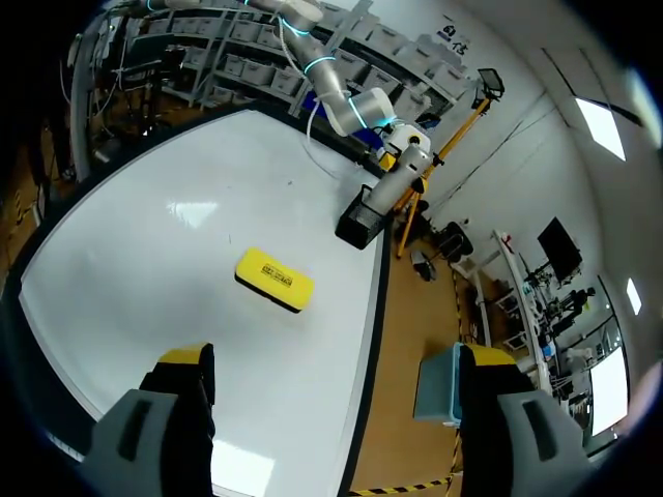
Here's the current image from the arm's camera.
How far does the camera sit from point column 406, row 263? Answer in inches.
Approx. 77.5 in
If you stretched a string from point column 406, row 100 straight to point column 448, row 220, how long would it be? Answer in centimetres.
Approx. 169.1 cm
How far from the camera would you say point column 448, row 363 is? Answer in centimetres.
Approx. 108.8 cm
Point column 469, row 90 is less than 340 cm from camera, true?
Yes
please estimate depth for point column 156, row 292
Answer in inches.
Approx. 8.2 in
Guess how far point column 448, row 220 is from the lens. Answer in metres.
Approx. 2.621 m
